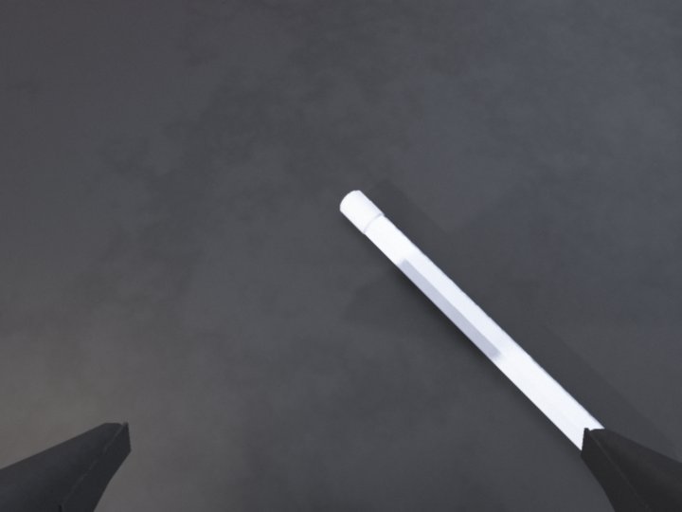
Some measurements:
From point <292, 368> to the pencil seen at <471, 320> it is 5.8cm.
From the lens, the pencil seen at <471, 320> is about 15.5cm away.
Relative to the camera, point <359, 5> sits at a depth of 22.8cm.
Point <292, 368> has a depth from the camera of 15.9cm.
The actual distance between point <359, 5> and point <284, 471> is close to 19.6cm.
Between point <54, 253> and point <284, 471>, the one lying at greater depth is point <54, 253>.
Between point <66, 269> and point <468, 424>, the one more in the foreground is point <468, 424>.
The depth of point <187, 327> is 16.5cm.
